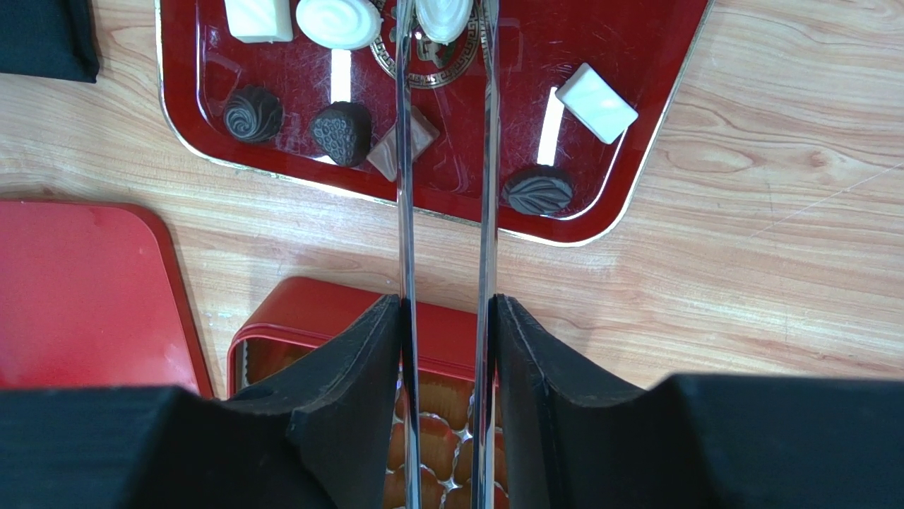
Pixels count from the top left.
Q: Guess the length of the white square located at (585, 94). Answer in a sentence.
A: It's about 0.035 m long.
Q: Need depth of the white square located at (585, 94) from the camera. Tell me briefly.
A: Depth: 0.210 m.
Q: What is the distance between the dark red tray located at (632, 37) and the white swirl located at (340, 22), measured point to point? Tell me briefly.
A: Straight line: 0.137 m.
